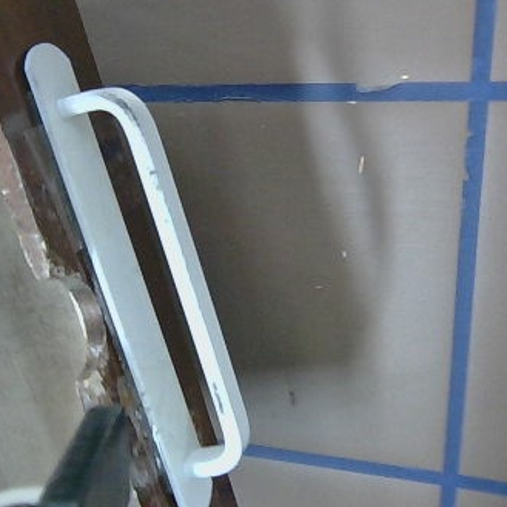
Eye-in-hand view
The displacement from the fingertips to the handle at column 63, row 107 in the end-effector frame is nine centimetres left, seven centimetres up and twelve centimetres forward.
